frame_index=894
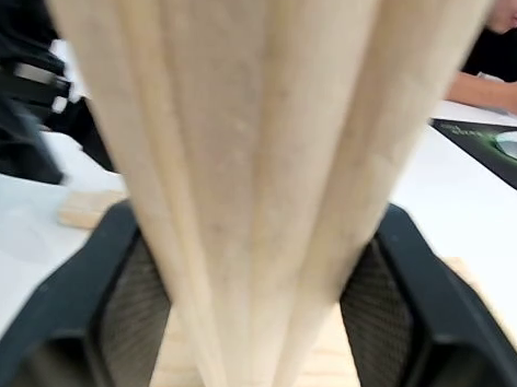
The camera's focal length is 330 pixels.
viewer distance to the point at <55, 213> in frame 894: 24.8 cm
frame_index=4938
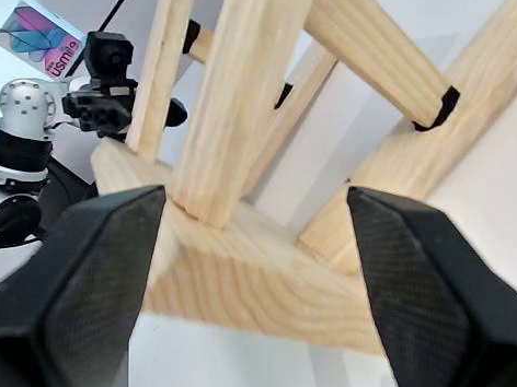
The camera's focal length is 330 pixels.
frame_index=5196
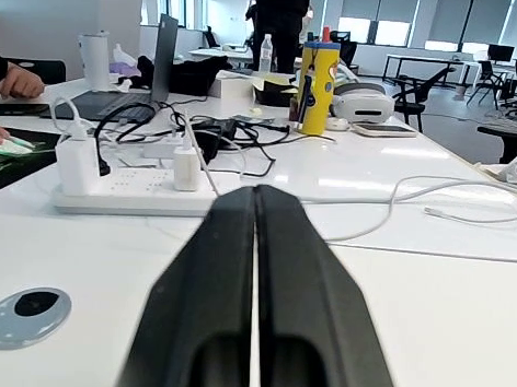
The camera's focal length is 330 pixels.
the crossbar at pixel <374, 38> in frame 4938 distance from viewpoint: 15.4 cm
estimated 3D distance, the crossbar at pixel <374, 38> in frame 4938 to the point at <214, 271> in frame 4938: 12.6 cm
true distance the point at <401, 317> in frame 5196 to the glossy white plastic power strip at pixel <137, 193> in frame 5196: 30.0 cm
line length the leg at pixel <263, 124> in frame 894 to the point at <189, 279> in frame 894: 3.9 cm
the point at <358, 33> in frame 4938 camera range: 14.9 cm
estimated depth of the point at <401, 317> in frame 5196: 27.6 cm
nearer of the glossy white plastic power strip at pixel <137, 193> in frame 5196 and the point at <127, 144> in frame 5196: the glossy white plastic power strip at pixel <137, 193> in frame 5196
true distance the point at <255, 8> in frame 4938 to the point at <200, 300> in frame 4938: 10.3 cm
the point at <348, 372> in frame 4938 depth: 18.5 cm
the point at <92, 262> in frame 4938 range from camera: 6.2 cm
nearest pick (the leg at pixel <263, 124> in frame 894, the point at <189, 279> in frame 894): the leg at pixel <263, 124> in frame 894
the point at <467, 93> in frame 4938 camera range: 18.9 cm
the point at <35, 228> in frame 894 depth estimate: 23.4 cm
